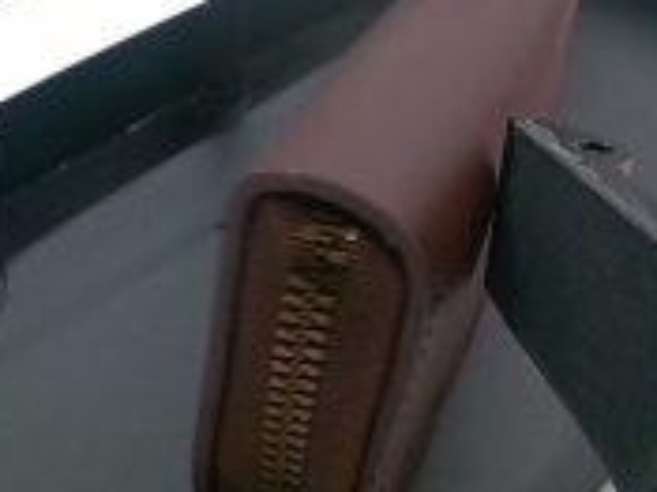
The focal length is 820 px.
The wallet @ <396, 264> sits 8 centimetres from the camera.
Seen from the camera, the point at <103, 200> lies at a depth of 21 centimetres.
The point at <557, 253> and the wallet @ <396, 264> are 2 centimetres apart.
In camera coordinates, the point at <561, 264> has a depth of 9 centimetres.
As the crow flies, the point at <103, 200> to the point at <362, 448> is 13 centimetres.
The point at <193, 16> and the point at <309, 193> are 16 centimetres apart.
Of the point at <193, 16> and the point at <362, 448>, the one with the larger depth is the point at <193, 16>.
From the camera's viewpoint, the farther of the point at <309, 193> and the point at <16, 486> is the point at <16, 486>.
